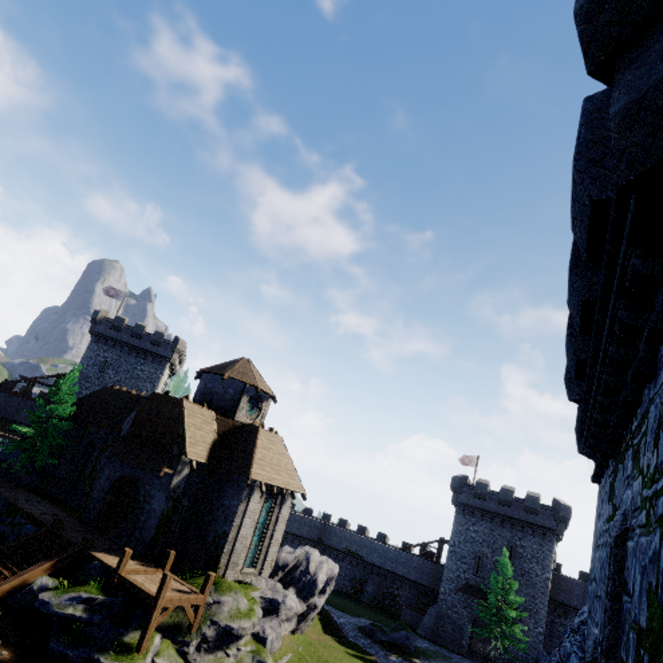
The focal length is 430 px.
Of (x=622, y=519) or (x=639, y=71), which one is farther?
(x=622, y=519)

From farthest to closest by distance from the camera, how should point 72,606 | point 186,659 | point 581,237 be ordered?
point 186,659 → point 72,606 → point 581,237

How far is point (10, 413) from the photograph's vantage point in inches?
1875

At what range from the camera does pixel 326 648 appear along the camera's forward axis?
29901 millimetres

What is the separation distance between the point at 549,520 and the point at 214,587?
3725 centimetres

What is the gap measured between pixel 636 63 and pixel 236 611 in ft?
83.5

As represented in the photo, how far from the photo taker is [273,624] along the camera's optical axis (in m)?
23.2

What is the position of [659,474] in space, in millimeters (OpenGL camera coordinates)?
(2693, -1203, -3718)

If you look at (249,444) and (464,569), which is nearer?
(249,444)

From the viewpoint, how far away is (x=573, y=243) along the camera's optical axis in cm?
809

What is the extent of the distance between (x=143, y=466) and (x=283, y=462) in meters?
9.08

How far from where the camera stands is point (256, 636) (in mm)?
22121

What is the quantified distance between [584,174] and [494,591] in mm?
41366

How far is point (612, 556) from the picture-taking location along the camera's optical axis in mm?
5077

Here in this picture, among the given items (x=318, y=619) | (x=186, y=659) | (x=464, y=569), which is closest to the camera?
(x=186, y=659)

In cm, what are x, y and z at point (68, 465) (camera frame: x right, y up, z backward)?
(-2092, -1069, -3205)

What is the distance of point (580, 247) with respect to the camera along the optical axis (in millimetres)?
6638

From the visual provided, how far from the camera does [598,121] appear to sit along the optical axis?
6016mm

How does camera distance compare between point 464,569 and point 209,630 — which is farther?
point 464,569

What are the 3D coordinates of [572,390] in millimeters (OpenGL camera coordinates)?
(6453, -1646, -12081)

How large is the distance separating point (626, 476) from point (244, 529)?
2336 centimetres

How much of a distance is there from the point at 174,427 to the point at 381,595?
40.4 meters

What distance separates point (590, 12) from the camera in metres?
4.21
